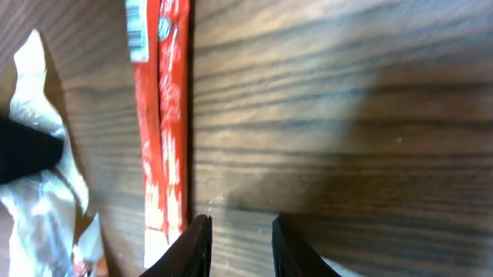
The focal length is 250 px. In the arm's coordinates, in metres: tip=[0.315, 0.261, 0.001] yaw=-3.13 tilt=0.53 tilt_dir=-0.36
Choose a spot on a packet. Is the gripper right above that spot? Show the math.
Packet: at (164, 115)
Spot straight below the gripper: (255, 216)
Gap right in the picture ≈ -0.042 m
Gap up in the picture ≈ 0.039 m
Picture right, in the arm's axes = (cos(yaw), sin(yaw)) = (cos(-3.13), sin(-3.13)) = (-1.000, -0.012)
Picture up, in the arm's axes = (-sin(yaw), cos(yaw)) = (0.012, -1.000)
Move = gap right * picture right + gap up * picture up = -0.042 * (-1.000, -0.012) + 0.039 * (0.012, -1.000) = (0.042, -0.038) m
Goal = tip + move = (0.315, 0.261) + (0.042, -0.038) = (0.357, 0.223) m
Distance to move = sqrt(0.042^2 + (-0.038)^2) = 0.057 m
Lined up (within 0.02 m)? 0.057 >= 0.02, so no
